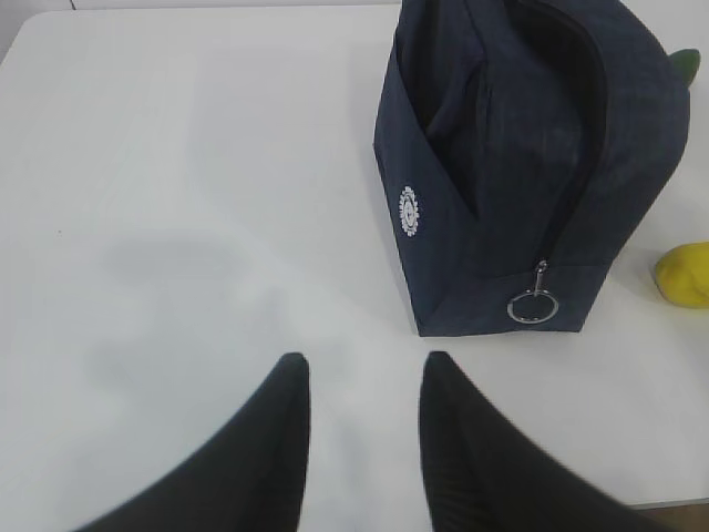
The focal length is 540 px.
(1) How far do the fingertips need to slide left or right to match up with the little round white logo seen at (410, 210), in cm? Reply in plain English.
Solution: Measured sideways from the fingers, the position of the little round white logo seen at (410, 210) is 3.3 centimetres right.
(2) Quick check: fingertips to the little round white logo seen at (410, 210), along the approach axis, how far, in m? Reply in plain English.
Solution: The remaining forward travel before the fingers are even with the little round white logo seen at (410, 210) is 0.243 metres.
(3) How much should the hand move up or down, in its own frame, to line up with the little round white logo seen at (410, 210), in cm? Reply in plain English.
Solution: For the arm to point straight at the little round white logo seen at (410, 210), its up/down shift in the gripper's frame is 3.2 centimetres down.
